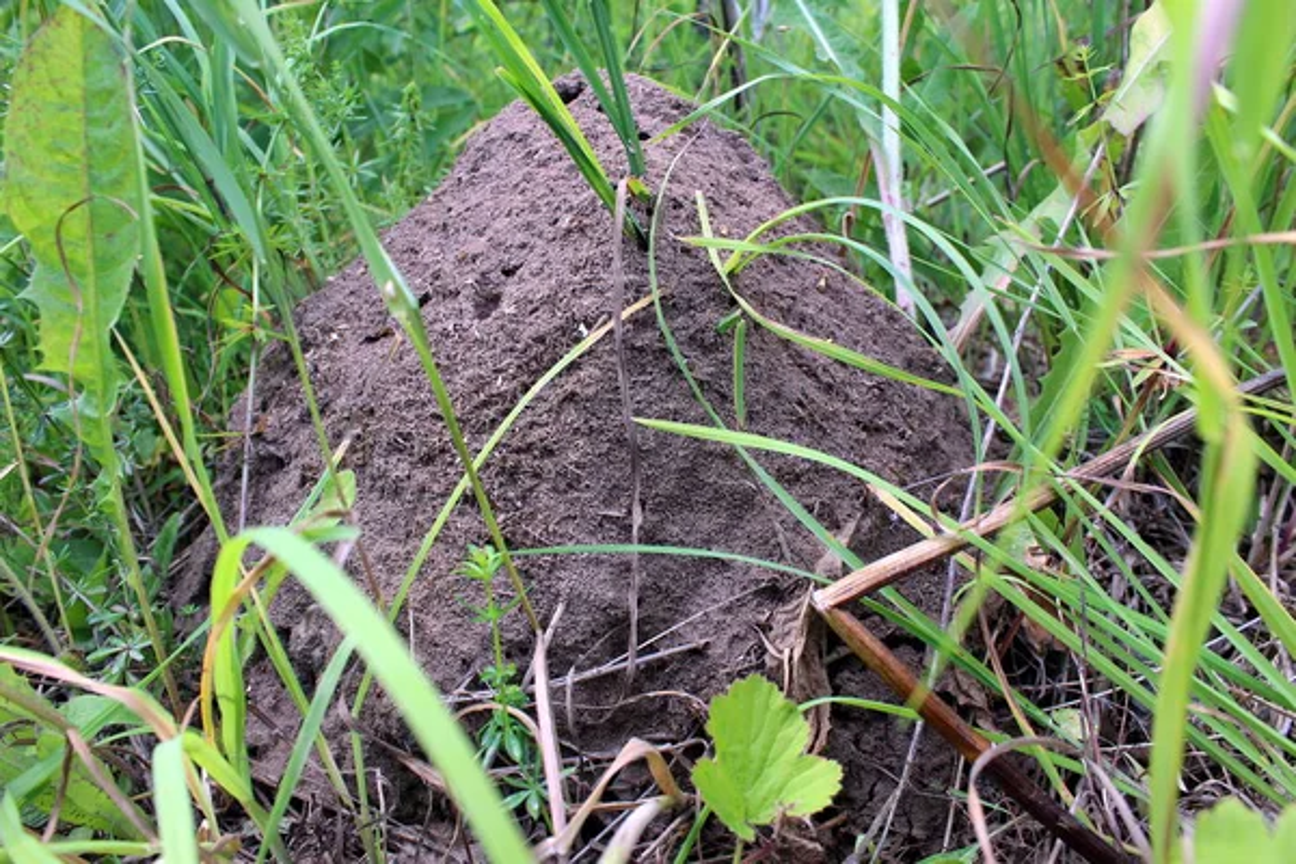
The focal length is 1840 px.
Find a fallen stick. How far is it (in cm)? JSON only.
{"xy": [1011, 508], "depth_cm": 59.9}
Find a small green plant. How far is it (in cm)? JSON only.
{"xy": [504, 687], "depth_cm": 57.4}
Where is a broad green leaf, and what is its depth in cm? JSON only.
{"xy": [761, 761], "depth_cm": 55.0}
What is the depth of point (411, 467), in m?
0.66
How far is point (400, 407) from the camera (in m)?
0.66
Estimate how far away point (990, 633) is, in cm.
63.4
